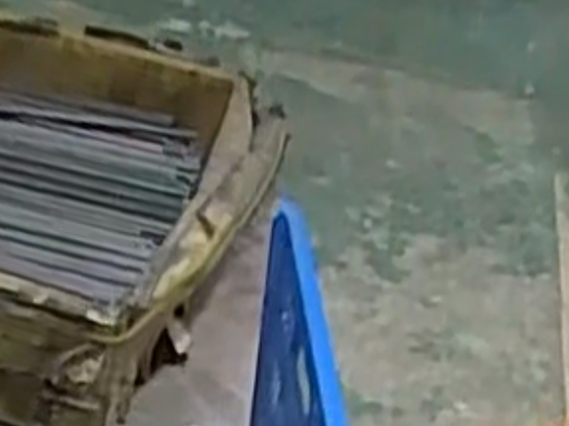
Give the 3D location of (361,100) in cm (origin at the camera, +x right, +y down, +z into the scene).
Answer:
(11.4, -16.7, 198.2)

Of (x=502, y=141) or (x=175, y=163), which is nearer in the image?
(x=175, y=163)

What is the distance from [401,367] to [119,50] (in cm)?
103.6

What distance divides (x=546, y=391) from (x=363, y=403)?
223mm

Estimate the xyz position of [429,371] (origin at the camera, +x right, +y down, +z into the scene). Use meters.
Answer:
(0.168, 0.184, 1.575)

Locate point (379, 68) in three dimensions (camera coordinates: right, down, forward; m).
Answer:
(0.144, -0.220, 2.034)

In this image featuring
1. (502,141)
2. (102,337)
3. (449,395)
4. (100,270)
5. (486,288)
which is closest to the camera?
(102,337)

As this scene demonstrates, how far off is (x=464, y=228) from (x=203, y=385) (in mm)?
1265

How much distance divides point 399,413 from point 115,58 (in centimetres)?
98.4

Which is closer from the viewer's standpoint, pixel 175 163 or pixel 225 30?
pixel 175 163

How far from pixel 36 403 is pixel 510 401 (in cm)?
112.3

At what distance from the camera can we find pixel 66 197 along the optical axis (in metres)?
0.565

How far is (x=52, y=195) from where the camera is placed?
0.564m

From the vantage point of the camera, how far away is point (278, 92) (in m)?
2.207

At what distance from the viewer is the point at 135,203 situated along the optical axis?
565 millimetres

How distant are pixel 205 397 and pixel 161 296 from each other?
0.078 m

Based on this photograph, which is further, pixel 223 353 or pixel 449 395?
pixel 449 395

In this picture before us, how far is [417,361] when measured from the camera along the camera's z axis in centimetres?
158.8

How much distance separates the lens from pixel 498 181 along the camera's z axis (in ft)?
6.198

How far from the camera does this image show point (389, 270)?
170.2 cm

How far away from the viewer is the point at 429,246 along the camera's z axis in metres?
1.741

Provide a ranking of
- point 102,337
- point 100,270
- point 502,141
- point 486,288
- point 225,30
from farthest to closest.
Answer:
1. point 225,30
2. point 502,141
3. point 486,288
4. point 100,270
5. point 102,337

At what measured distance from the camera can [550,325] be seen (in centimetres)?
169.6
